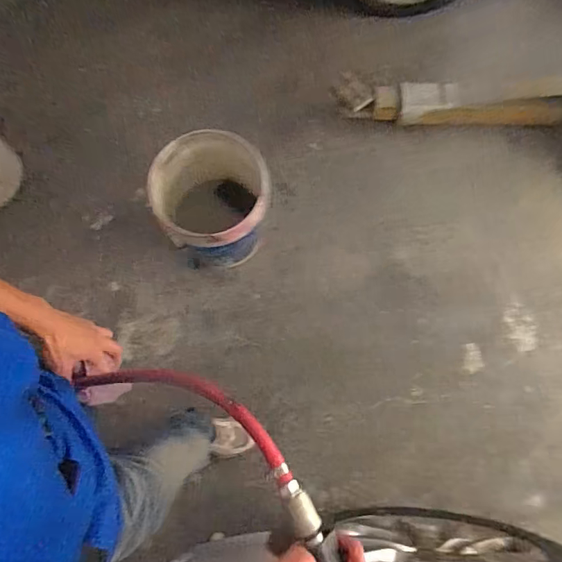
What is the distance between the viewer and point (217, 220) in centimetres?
162.0

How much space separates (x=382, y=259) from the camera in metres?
1.594

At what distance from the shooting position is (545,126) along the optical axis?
1627mm

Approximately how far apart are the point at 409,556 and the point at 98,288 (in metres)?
1.212

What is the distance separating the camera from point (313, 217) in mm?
1634

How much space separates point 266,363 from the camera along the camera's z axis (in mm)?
1493

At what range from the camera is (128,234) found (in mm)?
1621

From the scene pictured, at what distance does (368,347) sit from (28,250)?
1.241 m

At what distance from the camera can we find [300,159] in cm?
164.3

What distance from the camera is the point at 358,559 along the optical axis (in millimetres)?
432

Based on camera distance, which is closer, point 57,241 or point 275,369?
point 275,369

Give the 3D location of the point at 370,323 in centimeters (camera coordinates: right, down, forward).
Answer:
(29.6, 14.2, 151.9)

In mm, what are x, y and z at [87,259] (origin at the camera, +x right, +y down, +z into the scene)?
(-681, -75, 1613)

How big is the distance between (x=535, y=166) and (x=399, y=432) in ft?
3.486

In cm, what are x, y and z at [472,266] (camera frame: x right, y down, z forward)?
(66.3, -4.9, 158.2)

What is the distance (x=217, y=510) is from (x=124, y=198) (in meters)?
1.070

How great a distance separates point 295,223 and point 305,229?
0.040 metres

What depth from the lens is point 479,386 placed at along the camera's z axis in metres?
1.451

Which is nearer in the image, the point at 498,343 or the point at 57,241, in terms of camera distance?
the point at 498,343

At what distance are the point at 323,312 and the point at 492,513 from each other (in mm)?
777
